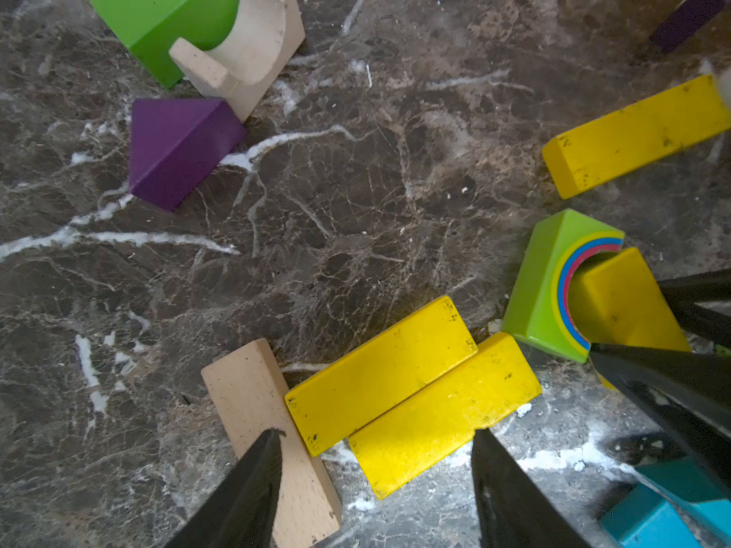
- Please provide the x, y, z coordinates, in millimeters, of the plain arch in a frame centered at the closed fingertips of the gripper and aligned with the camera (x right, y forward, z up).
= (-68, 65, 159)
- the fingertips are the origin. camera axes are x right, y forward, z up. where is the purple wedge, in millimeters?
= (-90, 45, 102)
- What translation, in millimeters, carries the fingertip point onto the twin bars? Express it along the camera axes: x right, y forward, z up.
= (3, 48, 5)
